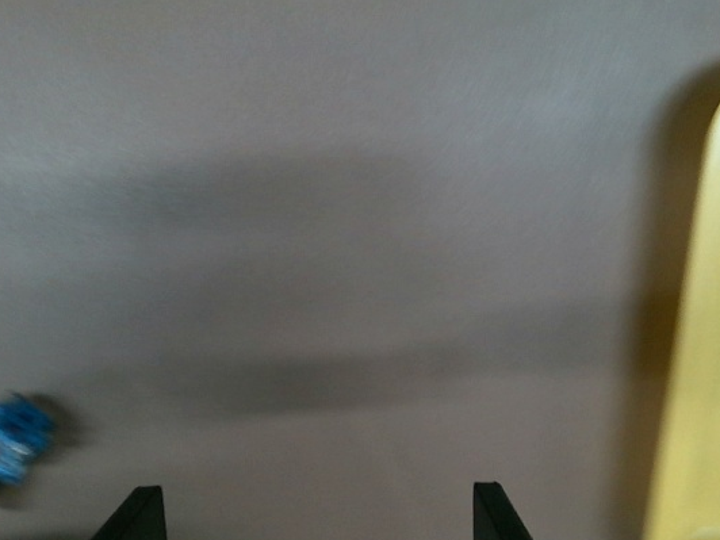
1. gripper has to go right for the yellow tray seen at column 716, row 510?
Yes.
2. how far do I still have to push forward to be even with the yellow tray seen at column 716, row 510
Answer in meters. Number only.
0.100
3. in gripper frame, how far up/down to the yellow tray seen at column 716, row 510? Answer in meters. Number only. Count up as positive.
-0.062
